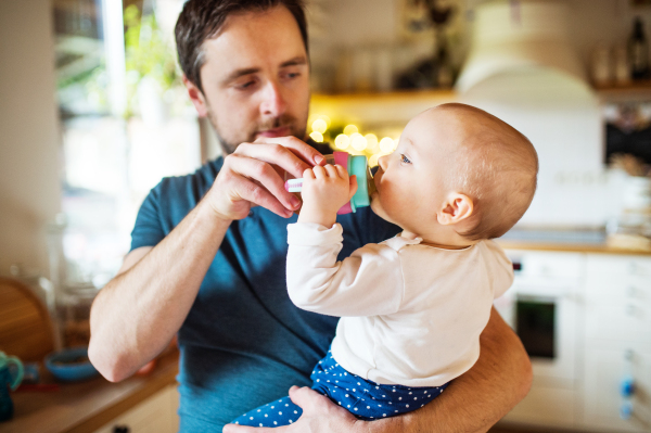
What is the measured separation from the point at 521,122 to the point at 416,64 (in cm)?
95

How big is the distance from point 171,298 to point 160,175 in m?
2.20

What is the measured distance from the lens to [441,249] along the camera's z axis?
84cm

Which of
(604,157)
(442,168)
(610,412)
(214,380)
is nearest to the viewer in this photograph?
(442,168)

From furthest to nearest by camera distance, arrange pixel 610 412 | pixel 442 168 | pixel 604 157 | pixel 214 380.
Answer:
1. pixel 604 157
2. pixel 610 412
3. pixel 214 380
4. pixel 442 168

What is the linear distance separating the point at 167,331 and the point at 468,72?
9.48 feet

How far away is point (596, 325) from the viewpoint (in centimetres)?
291

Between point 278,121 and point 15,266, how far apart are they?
4.17 feet

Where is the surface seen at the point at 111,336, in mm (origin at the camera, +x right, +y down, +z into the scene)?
(-453, 255, 1010)

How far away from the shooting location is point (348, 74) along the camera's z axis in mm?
3953

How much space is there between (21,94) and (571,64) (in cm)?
314

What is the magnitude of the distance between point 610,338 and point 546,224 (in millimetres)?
997

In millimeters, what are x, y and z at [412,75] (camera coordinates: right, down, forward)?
(690, -1114, 3770)

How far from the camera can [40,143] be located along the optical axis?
1926 millimetres

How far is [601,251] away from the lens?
9.35ft

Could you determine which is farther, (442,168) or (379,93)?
(379,93)

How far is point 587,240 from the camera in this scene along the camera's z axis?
316 centimetres

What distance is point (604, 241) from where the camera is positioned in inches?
122

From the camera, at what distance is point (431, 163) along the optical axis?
0.83 meters

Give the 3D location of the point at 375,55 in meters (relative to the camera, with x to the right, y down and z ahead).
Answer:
(0.41, -1.31, 3.89)

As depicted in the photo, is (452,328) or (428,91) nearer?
(452,328)

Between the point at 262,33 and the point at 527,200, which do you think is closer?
the point at 527,200

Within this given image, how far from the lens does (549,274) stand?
117 inches
